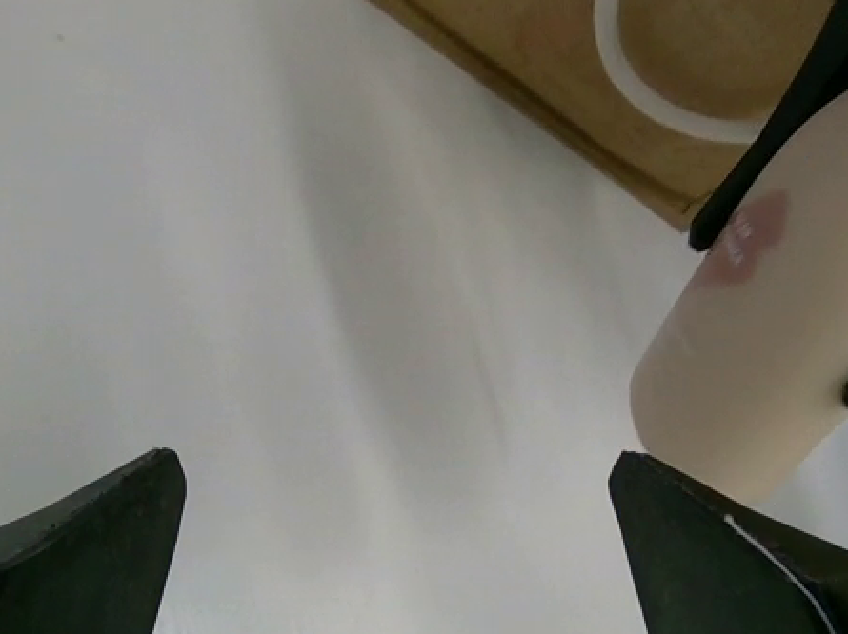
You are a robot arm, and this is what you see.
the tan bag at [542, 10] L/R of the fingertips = right
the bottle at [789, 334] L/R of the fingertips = right
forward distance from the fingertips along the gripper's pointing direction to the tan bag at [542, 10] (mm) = 369
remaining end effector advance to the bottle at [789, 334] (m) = 0.076
